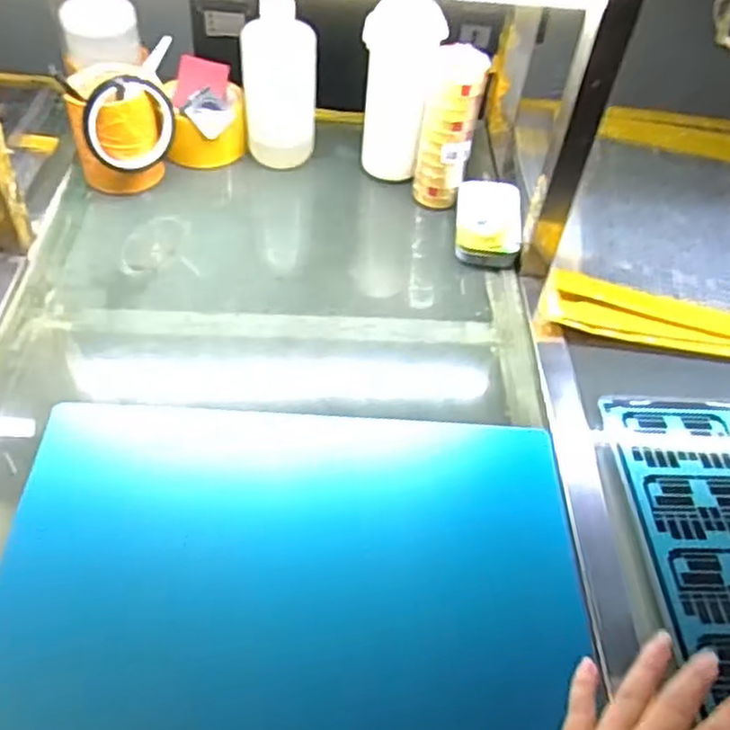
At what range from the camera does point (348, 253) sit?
874mm

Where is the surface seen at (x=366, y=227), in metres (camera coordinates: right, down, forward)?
(0.002, -0.161, 0.842)

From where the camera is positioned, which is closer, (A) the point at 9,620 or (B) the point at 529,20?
(A) the point at 9,620

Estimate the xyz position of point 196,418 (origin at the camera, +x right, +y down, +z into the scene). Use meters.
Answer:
(-0.138, 0.044, 0.587)

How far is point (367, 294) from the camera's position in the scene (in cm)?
89.4

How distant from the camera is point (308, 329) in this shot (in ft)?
2.083

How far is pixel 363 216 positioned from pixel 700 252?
14.33 inches

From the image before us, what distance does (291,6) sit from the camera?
683 millimetres

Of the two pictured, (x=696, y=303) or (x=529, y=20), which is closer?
(x=696, y=303)

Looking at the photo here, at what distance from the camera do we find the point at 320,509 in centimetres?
55.6

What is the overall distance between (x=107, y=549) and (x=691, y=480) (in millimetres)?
447

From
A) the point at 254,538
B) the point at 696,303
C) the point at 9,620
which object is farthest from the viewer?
the point at 696,303

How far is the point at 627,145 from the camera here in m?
0.778

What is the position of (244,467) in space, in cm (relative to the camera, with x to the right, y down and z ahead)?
(-9.7, 8.2, 57.4)

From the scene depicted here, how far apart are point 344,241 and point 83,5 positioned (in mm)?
362

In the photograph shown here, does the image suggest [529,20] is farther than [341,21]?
Yes

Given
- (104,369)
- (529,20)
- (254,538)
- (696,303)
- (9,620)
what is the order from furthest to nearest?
(529,20), (696,303), (104,369), (254,538), (9,620)

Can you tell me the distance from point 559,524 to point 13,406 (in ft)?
1.423

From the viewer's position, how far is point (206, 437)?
1.902 ft

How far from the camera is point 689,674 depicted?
0.408 metres

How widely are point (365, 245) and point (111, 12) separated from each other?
35.8 centimetres

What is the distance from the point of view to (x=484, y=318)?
667mm

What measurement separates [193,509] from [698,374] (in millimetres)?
450
